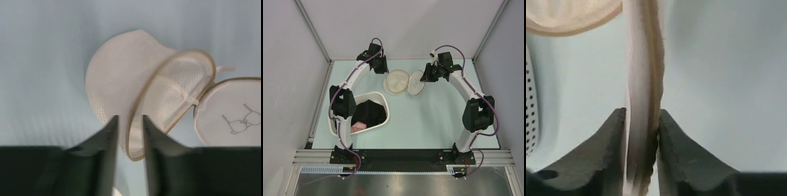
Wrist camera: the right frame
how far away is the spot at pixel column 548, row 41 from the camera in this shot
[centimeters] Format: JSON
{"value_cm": 39.3}
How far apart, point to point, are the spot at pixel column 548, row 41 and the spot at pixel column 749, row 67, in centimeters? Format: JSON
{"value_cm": 25.0}
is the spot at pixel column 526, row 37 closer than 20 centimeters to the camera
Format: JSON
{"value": false}
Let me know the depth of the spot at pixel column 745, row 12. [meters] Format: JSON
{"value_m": 0.278}
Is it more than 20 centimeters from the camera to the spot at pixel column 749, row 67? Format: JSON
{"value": true}
